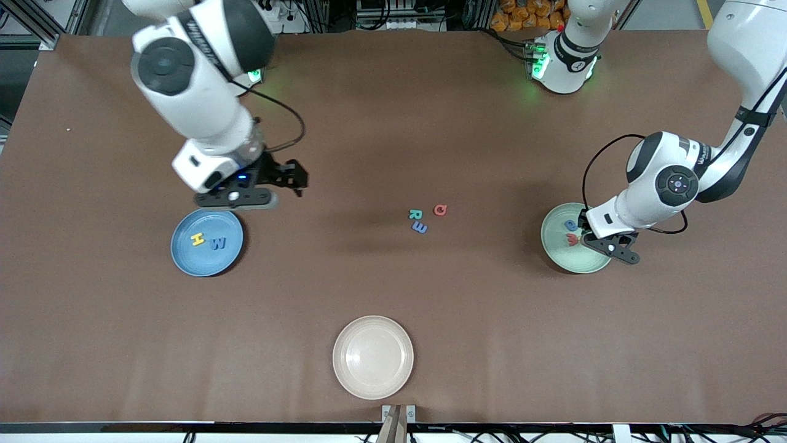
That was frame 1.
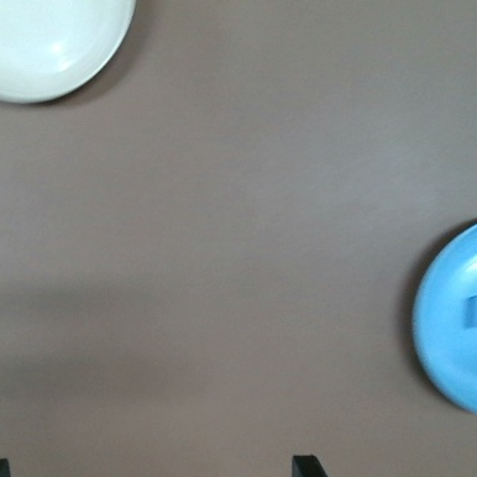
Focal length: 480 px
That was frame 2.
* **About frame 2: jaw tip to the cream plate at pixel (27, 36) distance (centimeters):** 43.9
